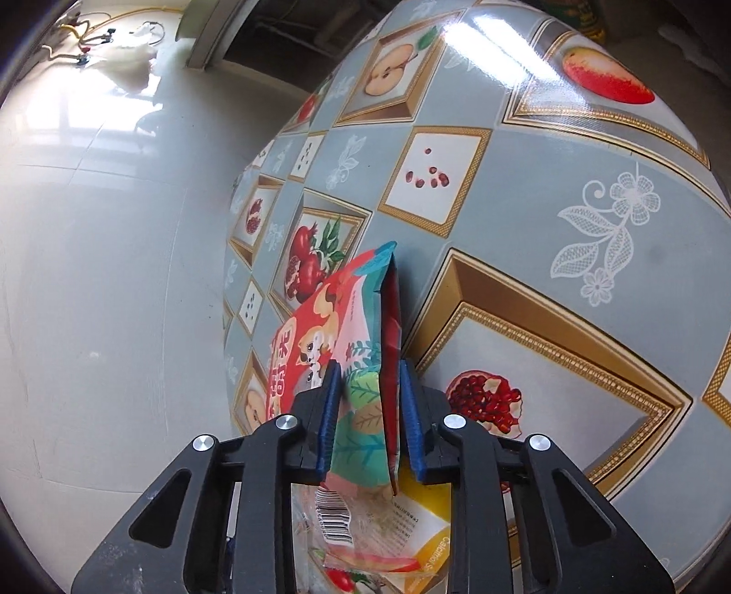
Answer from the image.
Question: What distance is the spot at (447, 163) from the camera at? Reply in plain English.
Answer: The spot at (447, 163) has a depth from the camera of 144 mm.

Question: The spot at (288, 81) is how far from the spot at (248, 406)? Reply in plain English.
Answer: Going straight from the spot at (248, 406) to the spot at (288, 81) covers 999 mm.

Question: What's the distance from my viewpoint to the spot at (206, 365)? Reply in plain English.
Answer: Measured from the camera, the spot at (206, 365) is 432 mm away.

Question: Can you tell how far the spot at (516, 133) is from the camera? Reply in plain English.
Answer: Measured from the camera, the spot at (516, 133) is 110 mm away.

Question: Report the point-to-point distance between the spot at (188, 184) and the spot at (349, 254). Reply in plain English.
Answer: Between the spot at (188, 184) and the spot at (349, 254), the distance is 520 mm.

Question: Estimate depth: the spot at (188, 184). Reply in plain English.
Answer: Along the camera's viewing axis, the spot at (188, 184) is 476 mm out.

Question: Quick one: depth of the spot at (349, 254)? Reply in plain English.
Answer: From the viewpoint of this photo, the spot at (349, 254) is 206 mm away.

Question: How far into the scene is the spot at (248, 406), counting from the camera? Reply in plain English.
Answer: The spot at (248, 406) has a depth from the camera of 340 mm.

